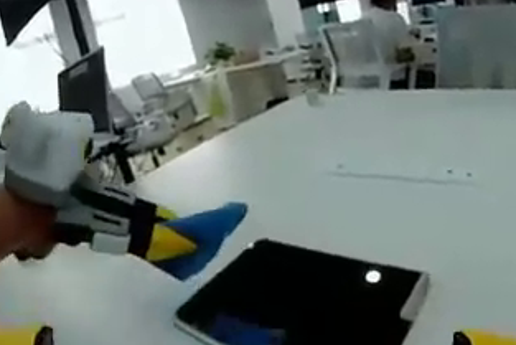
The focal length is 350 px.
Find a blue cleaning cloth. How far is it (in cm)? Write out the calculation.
Position in the image: (206, 228)
Edge pixels: (178, 218), (218, 249)
Size in pixels = √((218 - 178)² + (249 - 218)²) = 51 px
Actual size ≈ 4.8 cm
Depth = focal length · actual size / size in pixels = 350 · 4.8 / 51 = 32.9 cm
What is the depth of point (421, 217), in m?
0.395
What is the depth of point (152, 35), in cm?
491.3
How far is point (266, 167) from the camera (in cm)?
70.0
